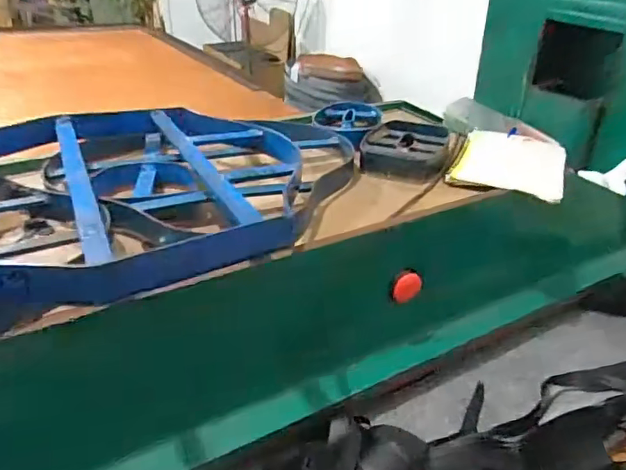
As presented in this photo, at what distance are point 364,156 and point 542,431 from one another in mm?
405

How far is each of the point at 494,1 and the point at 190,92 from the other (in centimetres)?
133.7

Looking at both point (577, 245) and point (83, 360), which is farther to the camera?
point (577, 245)

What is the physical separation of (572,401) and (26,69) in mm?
2372

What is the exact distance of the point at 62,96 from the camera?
2.15m

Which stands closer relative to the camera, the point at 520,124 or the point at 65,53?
the point at 520,124

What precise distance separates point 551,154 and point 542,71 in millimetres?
297

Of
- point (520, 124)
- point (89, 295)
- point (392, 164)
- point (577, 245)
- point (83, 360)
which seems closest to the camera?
point (89, 295)

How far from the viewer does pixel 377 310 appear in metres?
0.71

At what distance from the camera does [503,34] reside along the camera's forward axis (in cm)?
101.7

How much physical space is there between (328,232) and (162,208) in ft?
0.61

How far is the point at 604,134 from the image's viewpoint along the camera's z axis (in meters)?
0.90

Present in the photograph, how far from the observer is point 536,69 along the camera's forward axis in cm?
97.5

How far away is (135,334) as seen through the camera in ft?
1.91

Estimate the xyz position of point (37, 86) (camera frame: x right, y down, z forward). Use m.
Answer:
(-1.119, -0.604, 2.204)

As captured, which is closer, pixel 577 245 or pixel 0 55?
pixel 577 245

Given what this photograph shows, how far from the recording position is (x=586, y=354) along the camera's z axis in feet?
2.41

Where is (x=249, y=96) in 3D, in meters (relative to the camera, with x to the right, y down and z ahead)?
(-0.243, -0.537, 2.063)

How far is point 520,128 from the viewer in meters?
0.94

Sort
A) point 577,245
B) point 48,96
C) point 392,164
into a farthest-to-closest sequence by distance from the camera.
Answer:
point 48,96, point 577,245, point 392,164

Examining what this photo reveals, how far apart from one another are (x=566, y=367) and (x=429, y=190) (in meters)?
0.31

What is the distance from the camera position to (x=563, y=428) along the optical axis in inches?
23.39

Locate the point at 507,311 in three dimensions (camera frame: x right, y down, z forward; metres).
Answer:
(0.280, 0.109, 0.742)
